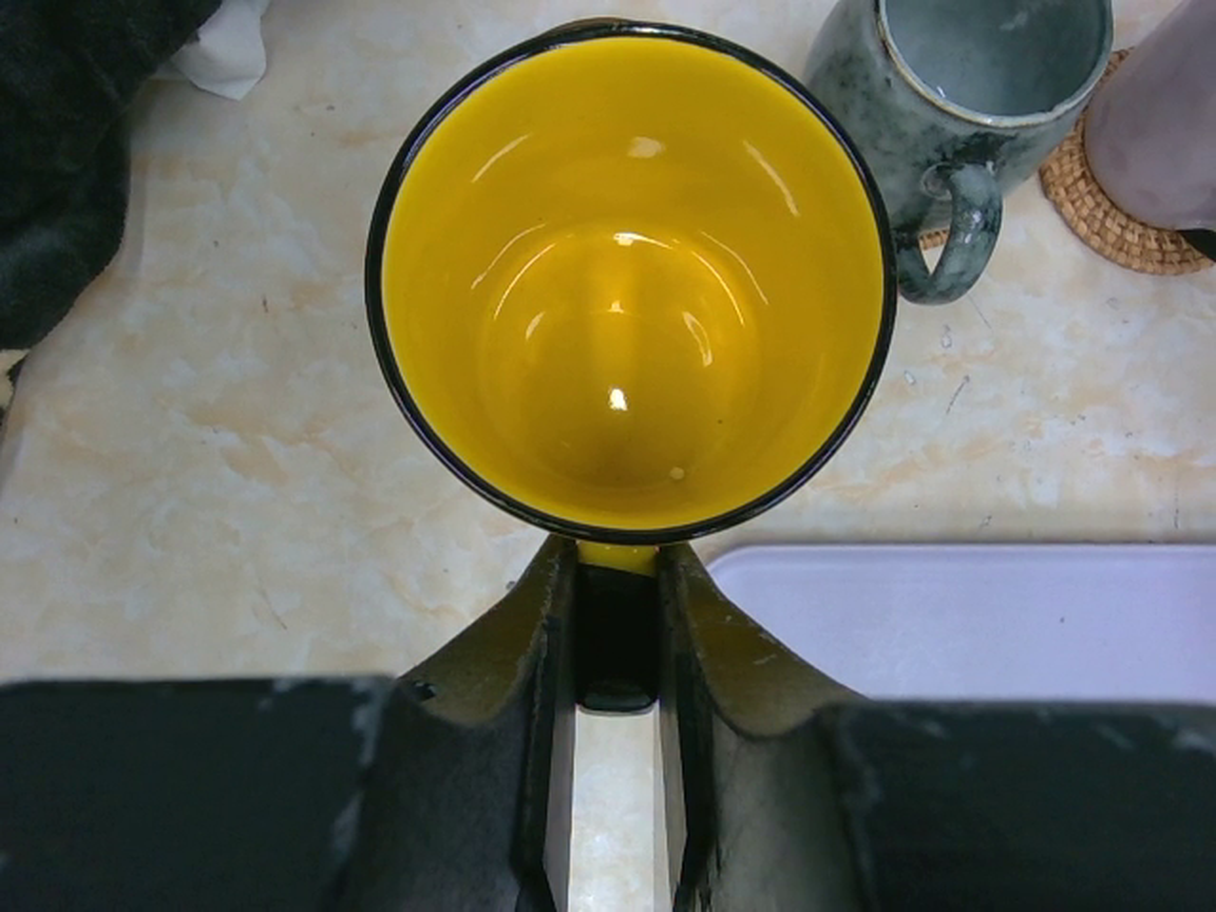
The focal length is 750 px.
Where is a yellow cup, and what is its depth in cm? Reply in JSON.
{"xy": [631, 285], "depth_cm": 17.2}
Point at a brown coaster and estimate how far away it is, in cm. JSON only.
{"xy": [1142, 247], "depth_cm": 32.3}
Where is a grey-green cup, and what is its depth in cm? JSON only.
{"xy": [939, 109], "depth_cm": 23.3}
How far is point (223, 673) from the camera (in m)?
0.289
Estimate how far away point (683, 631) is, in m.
0.094
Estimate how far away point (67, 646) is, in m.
0.287
